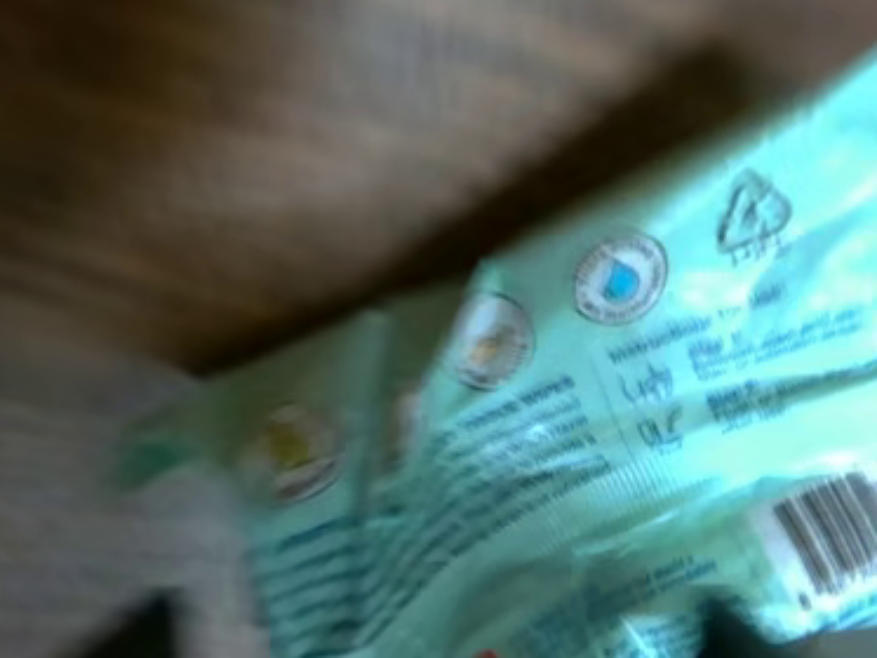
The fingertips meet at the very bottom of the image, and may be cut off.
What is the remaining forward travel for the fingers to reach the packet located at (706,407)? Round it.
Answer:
around 3 cm
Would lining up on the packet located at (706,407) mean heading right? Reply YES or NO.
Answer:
YES
